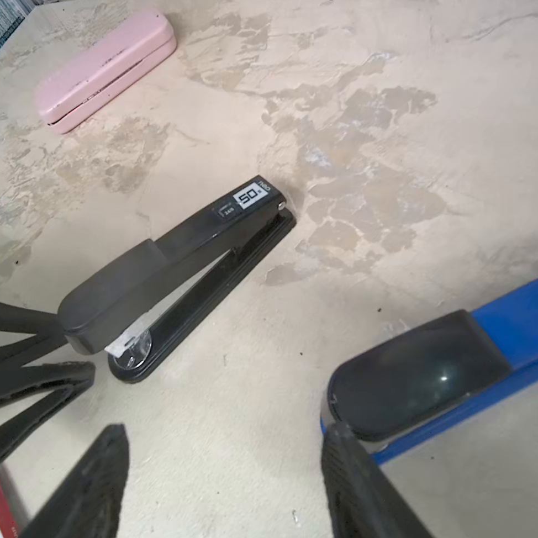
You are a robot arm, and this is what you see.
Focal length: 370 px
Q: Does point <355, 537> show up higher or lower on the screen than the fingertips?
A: Lower
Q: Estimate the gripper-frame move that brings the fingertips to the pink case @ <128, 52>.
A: 3.7 inches to the left; 2.9 inches up; 14.3 inches forward
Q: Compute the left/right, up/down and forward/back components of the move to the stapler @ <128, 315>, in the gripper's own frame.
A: 2.0 inches to the left; 1.6 inches down; 4.1 inches forward
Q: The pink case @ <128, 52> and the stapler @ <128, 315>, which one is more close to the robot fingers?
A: The stapler
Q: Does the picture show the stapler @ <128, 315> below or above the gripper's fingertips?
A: Above
